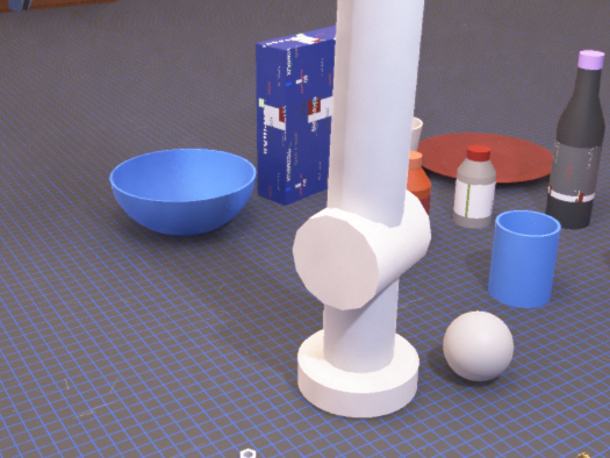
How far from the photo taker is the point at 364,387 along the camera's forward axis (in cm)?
76.8

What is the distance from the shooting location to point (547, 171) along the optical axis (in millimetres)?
1305

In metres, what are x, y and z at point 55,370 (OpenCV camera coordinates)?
(-0.246, 0.139, 0.847)

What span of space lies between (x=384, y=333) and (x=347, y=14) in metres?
0.286

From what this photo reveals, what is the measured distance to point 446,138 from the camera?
1.443m

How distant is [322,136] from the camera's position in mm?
1233

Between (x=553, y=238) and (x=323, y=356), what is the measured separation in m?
0.304

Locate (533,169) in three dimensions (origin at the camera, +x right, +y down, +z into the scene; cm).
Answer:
(35.4, -9.3, 133.6)

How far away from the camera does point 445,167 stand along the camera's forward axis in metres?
1.351

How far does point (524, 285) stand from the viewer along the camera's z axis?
955mm

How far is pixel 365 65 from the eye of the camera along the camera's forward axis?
26.18 inches

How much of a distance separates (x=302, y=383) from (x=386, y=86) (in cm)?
29.5

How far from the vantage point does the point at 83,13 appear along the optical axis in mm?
2458

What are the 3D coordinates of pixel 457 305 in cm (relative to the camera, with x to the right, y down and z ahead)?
(17.1, 8.6, 97.1)

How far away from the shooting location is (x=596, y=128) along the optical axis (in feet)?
3.613
